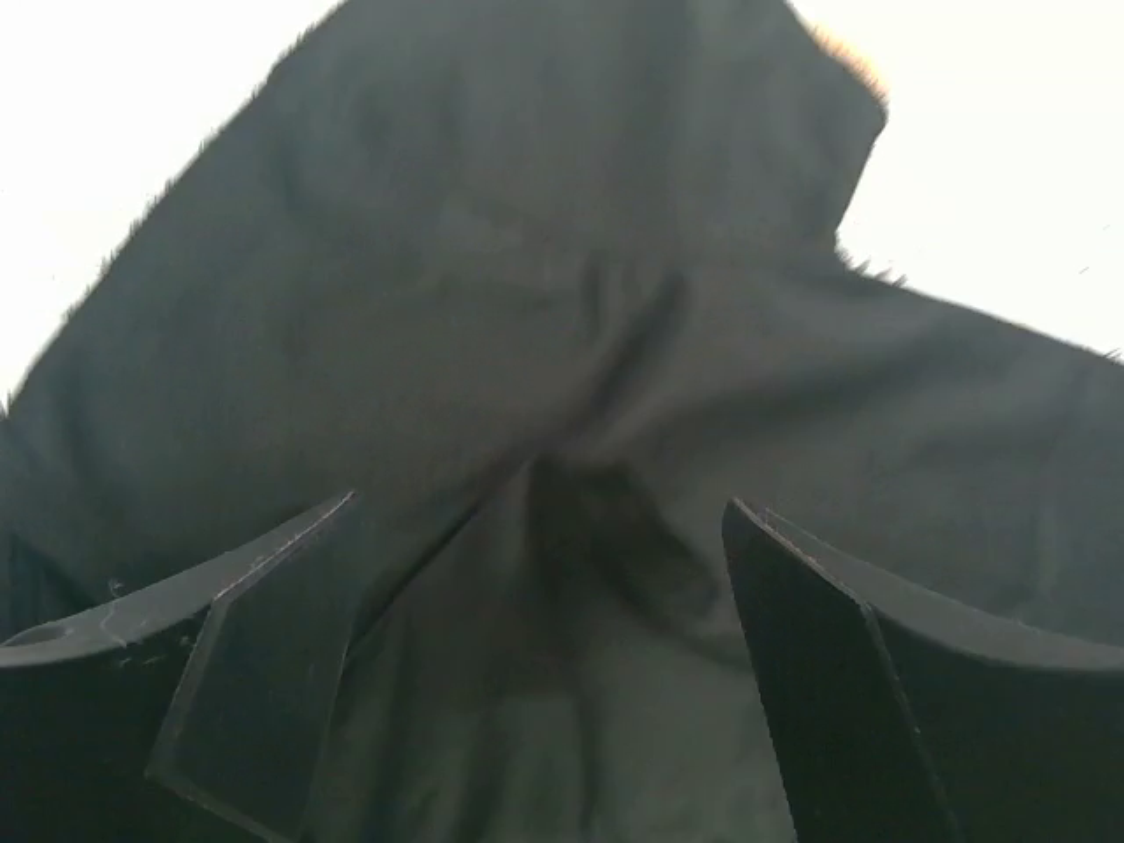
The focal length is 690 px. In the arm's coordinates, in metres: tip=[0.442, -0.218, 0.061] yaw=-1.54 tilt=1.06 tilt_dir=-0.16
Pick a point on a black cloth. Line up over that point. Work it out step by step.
Black cloth: pixel (501, 276)
Going straight down, the gripper lands at: (496, 515)
Gap right in the picture ≈ 0.000 m
Gap up in the picture ≈ 0.067 m
Picture right, in the arm's axes = (cos(yaw), sin(yaw)) = (cos(-1.54), sin(-1.54)) = (0.031, -1.000)
Picture up, in the arm's axes = (-sin(yaw), cos(yaw)) = (1.000, 0.031)
Move = gap right × picture right + gap up × picture up = 0.000 × (0.031, -1.000) + 0.067 × (1.000, 0.031) = (0.067, 0.002) m
Goal = tip + move = (0.442, -0.218) + (0.067, 0.002) = (0.509, -0.216) m
Distance to move = √(0.067² + 0.002²) = 0.067 m
Already lined up (within 0.02 m)? 0.067 ≥ 0.02, so no
